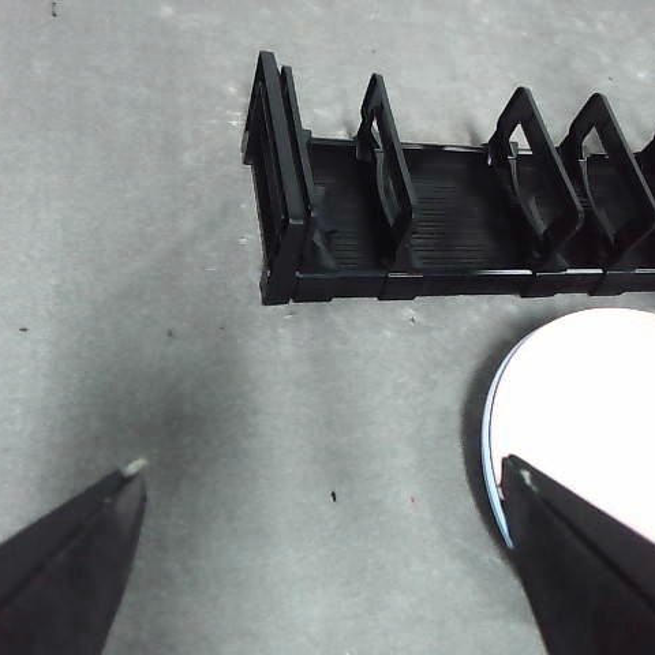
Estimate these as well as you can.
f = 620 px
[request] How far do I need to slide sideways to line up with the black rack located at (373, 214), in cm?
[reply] right: 3.0
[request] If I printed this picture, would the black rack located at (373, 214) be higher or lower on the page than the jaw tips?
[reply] higher
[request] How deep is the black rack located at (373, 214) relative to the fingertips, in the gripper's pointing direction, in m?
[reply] 0.293
